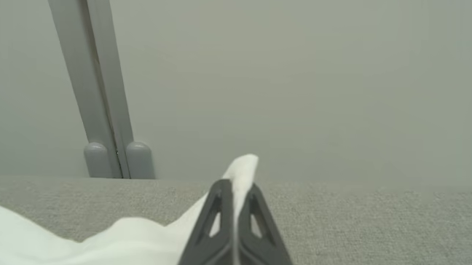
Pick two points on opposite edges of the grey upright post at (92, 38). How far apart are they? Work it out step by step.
Physical size ≈ 7.9 cm
Opposite edges: (60, 46), (114, 33)
Size in the image = √((114 − 60)² + (46 − 33)²) = 56 px
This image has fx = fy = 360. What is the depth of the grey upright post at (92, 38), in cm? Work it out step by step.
Depth = focal length × physical size / size in the image = 360 × 7.9 / 56 = 50.8 cm
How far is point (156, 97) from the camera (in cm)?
53.5
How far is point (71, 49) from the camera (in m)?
0.498
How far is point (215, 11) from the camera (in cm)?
46.5
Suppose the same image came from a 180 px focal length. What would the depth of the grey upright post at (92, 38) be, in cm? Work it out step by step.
Depth = focal length × physical size / size in the image = 180 × 7.9 / 56 = 25.4 cm
